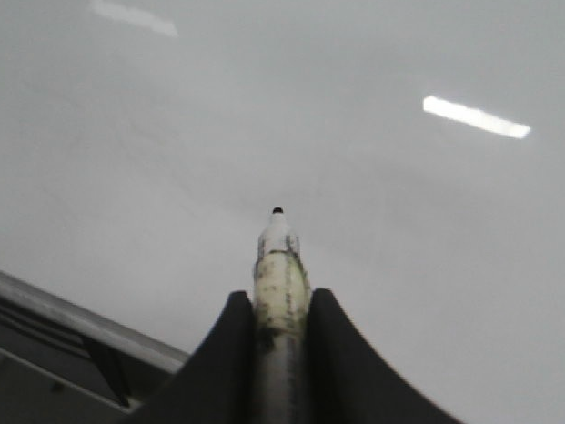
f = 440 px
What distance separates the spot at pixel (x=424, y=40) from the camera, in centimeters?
Approx. 24.9 centimeters

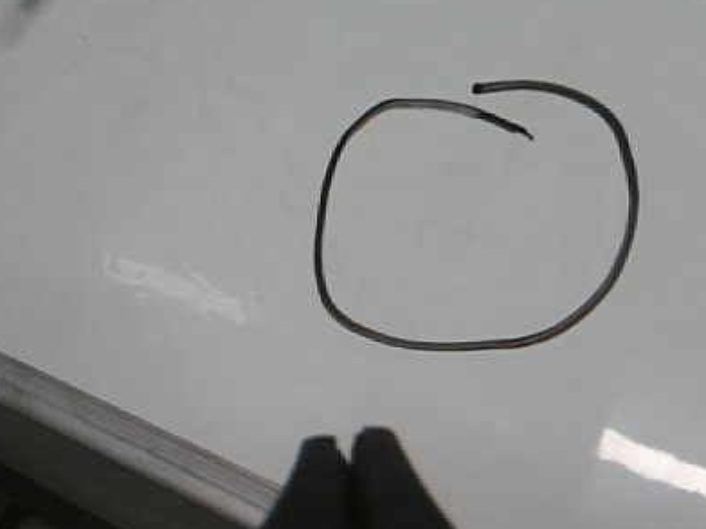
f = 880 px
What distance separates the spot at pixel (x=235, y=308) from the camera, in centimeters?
Approx. 36.6 centimeters

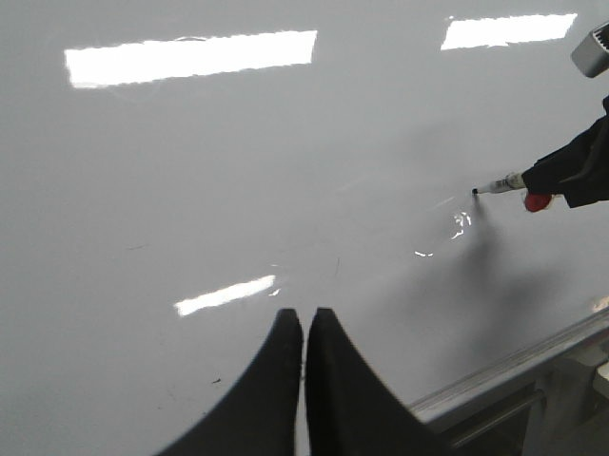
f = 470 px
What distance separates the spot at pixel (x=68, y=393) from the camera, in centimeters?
Approx. 30.1 centimeters

